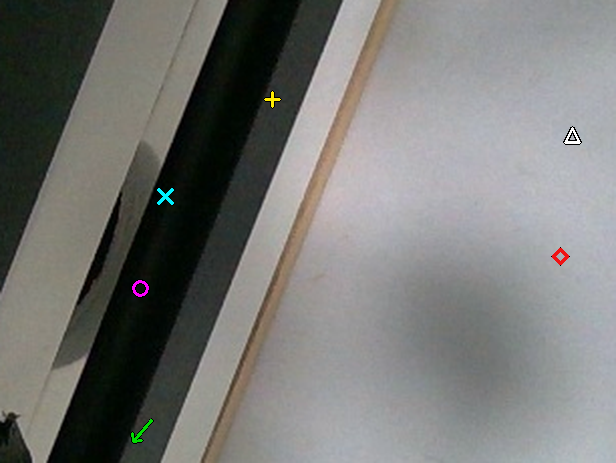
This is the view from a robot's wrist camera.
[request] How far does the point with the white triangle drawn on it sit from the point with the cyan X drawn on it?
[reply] Around 166 millimetres.
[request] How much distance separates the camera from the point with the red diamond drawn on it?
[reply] Around 223 millimetres.
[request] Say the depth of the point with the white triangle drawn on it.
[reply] Around 226 millimetres.
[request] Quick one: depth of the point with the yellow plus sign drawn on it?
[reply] Around 90 millimetres.
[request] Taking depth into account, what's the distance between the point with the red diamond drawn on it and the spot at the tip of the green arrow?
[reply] Around 163 millimetres.
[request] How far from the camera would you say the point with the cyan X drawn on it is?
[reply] Around 87 millimetres.
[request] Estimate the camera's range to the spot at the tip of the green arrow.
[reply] Around 86 millimetres.
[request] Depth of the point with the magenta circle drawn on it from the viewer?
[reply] Around 86 millimetres.
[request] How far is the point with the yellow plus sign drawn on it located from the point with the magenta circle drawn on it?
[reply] Around 25 millimetres.
